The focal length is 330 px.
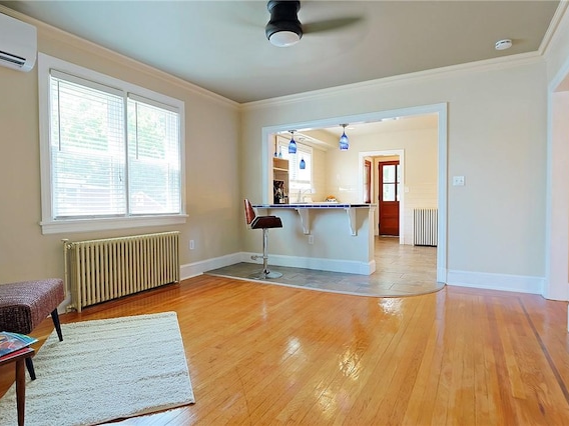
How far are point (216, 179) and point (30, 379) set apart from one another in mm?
3466

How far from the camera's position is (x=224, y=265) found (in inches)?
200

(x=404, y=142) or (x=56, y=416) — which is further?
(x=404, y=142)

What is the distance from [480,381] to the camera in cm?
182

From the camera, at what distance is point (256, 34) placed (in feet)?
9.91

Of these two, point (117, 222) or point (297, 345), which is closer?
point (297, 345)

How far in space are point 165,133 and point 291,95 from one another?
1.93 meters

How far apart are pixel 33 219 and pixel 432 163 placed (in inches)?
291

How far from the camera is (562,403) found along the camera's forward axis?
1620mm

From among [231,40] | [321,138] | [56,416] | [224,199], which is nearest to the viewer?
[56,416]

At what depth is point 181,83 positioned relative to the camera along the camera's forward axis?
425 cm

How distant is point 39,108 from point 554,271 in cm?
512

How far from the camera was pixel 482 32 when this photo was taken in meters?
3.03

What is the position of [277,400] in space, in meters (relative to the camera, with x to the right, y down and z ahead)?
(-0.03, 0.94, 1.65)

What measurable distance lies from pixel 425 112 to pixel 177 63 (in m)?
2.98

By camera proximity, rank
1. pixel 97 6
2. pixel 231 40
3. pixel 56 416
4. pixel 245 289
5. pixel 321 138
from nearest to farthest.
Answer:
pixel 56 416
pixel 97 6
pixel 231 40
pixel 245 289
pixel 321 138

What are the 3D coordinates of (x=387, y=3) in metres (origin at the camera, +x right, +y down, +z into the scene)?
(0.79, -1.63, 2.56)

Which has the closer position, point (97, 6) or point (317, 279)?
point (97, 6)

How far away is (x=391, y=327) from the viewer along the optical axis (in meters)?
2.61

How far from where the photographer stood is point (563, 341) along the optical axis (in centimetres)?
233

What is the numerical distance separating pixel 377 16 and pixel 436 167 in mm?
5456

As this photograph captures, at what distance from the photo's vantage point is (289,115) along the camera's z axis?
503cm

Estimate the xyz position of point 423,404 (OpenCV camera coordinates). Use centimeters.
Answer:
(67, 93, 161)
